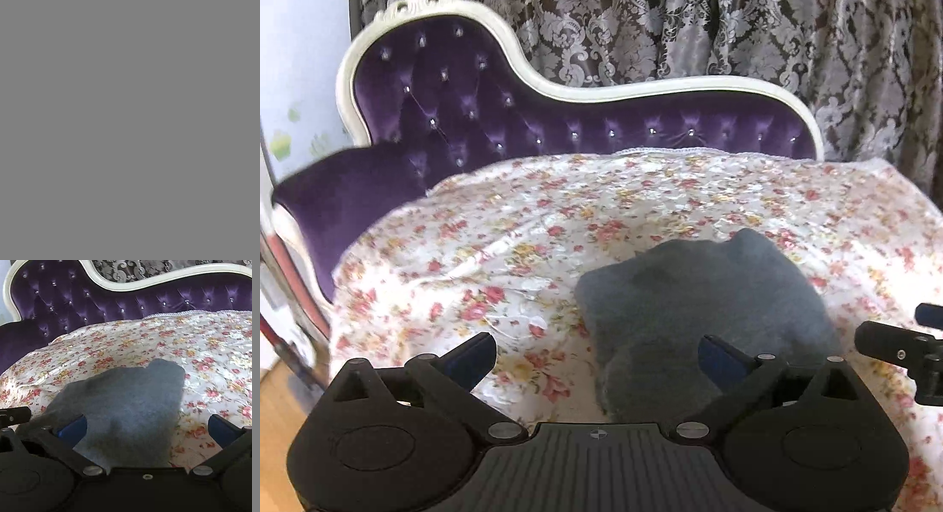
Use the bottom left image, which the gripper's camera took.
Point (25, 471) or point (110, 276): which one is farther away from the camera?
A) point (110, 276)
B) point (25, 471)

A) point (110, 276)

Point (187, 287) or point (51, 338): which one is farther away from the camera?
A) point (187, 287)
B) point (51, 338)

B) point (51, 338)

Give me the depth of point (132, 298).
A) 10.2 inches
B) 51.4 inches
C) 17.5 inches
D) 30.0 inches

D) 30.0 inches

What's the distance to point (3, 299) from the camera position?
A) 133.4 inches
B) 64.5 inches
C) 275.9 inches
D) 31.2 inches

D) 31.2 inches

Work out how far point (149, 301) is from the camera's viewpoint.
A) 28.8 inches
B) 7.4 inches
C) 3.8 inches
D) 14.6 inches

A) 28.8 inches

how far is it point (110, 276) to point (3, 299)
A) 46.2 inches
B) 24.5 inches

B) 24.5 inches

